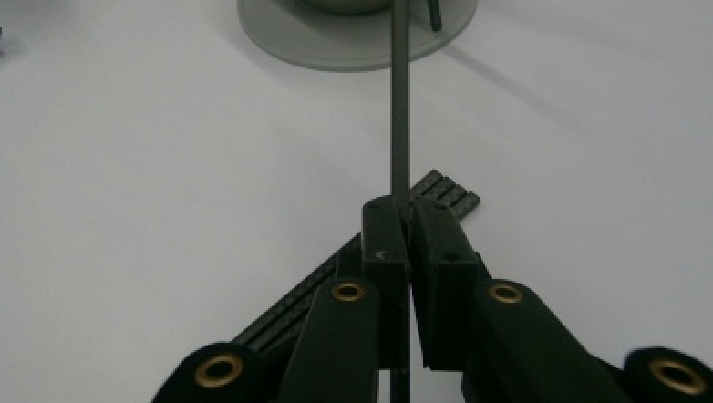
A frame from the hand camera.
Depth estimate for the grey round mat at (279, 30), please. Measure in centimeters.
around 24 centimeters

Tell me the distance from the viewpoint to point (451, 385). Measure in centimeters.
around 13 centimeters

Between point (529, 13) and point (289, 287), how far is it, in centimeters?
around 22 centimeters

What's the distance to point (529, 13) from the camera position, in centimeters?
around 25 centimeters

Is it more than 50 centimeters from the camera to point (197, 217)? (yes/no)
no

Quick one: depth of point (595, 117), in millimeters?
around 198 millimeters

